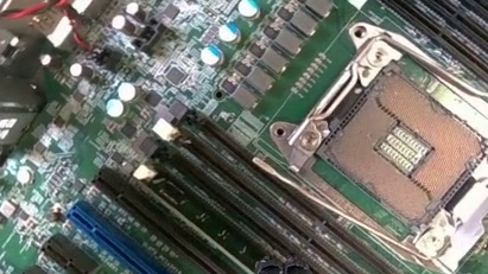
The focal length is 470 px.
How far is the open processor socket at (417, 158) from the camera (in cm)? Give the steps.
True size ~ 8.4 cm
Edge pixels: (330, 89), (486, 213)
Size in the image = sqrt((486 - 330)**2 + (213 - 89)**2) = 199 px
Distance = focal length * true size / size in the image = 470 * 8.4 / 199 = 19.8 cm
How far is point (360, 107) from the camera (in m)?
0.205
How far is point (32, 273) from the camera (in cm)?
21.8
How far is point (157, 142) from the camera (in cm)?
20.1
